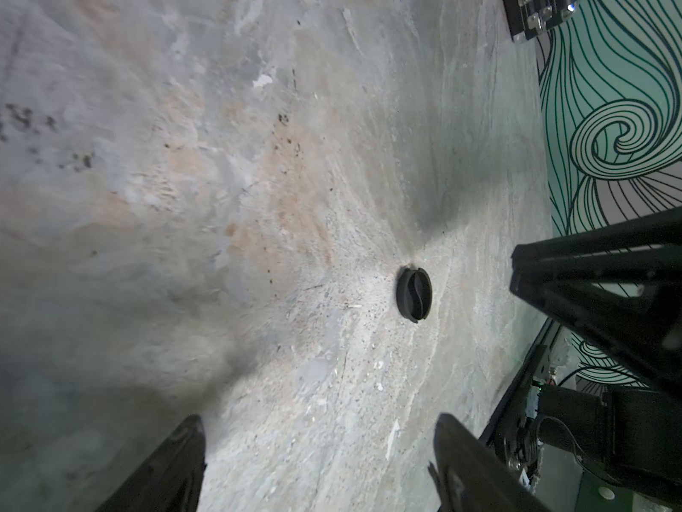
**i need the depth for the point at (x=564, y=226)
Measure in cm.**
58 cm

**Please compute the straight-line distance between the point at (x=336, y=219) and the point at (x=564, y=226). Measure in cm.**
59 cm

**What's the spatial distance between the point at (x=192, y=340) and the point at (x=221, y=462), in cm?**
5 cm

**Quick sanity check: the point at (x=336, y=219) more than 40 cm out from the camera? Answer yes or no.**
no

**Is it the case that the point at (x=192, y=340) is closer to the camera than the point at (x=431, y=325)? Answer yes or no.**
yes

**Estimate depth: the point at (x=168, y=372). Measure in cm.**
10 cm

